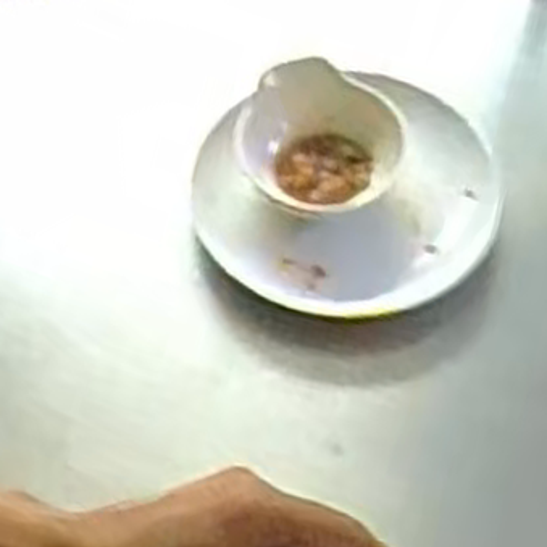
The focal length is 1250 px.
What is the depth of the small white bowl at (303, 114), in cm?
81.7
